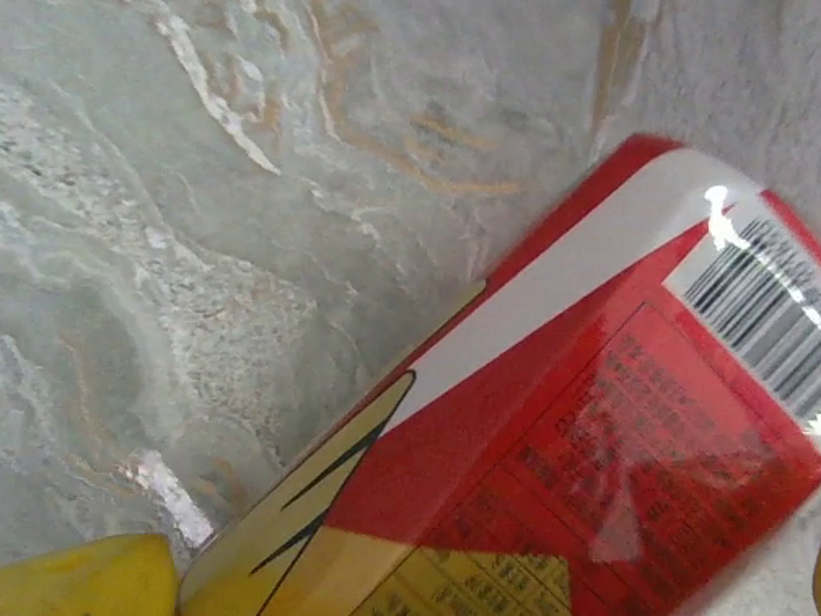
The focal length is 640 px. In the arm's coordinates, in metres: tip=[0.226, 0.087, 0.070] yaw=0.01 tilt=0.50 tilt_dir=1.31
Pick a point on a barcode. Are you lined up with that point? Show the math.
Barcode: at (746, 300)
Spot straight below the gripper: (491, 567)
Error right in the image ≈ 0.032 m
Error up in the image ≈ 0.039 m
Image right, in the arm's axes = (cos(yaw), sin(yaw)) = (cos(0.01), sin(0.01)) = (1.000, 0.010)
Image up, in the arm's axes = (-sin(yaw), cos(yaw)) = (-0.010, 1.000)
Move = error right × image right + error up × image up = 0.032 × (1.000, 0.010) + 0.039 × (-0.010, 1.000) = (0.032, 0.039) m
New position = tip + move = (0.226, 0.087) + (0.032, 0.039) = (0.258, 0.126) m
Length of the move = √(0.032² + 0.039²) = 0.050 m
Lined up (within 0.02 m)? 0.050 ≥ 0.02, so no
